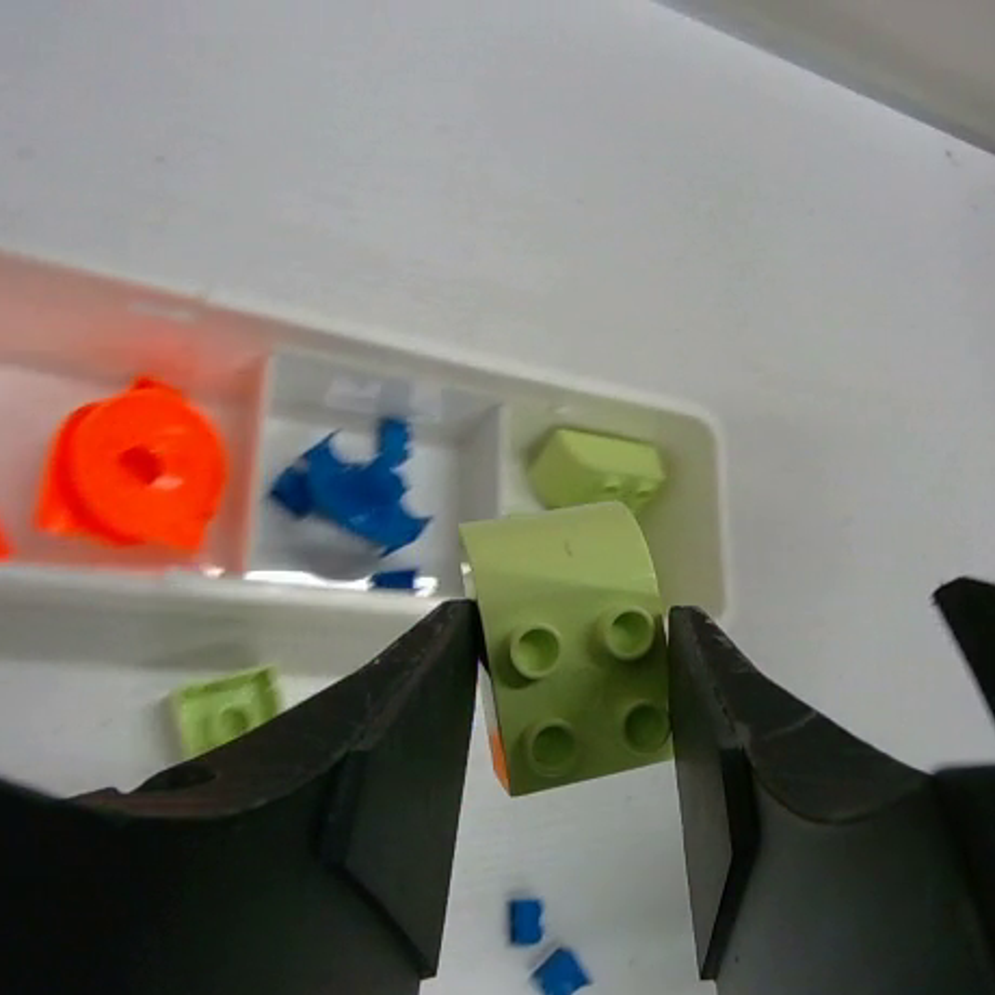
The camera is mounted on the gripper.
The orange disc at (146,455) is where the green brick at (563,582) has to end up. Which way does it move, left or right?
Left
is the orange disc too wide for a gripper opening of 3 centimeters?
Yes
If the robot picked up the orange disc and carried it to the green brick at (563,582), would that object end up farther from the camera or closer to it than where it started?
Closer
